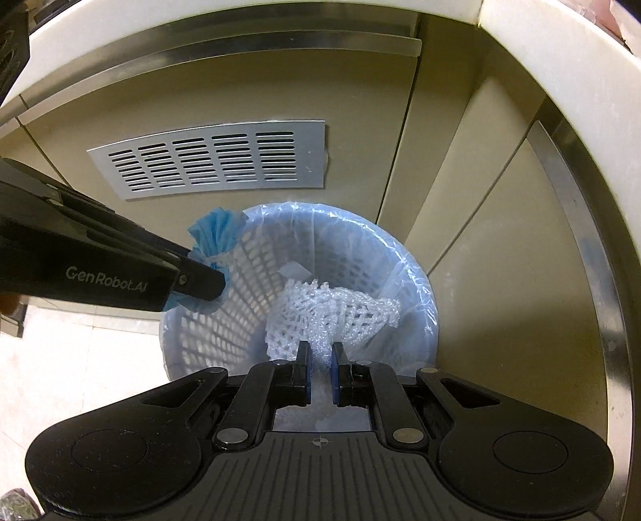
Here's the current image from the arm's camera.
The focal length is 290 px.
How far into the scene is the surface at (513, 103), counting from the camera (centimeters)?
12.2 cm
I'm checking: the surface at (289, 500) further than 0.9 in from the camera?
yes
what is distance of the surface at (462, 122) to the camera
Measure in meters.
0.189 m
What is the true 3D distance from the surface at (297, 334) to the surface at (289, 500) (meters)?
0.103 m
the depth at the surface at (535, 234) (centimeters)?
12.0 cm
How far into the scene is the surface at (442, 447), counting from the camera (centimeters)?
5.0 cm
